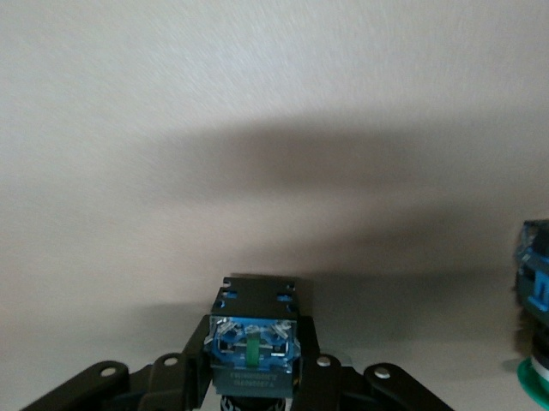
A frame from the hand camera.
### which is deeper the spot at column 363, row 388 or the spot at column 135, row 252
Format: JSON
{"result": "spot at column 135, row 252"}

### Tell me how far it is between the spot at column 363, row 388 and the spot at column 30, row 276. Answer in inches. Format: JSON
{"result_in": 6.3}

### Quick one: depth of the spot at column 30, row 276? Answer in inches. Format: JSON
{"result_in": 6.3}

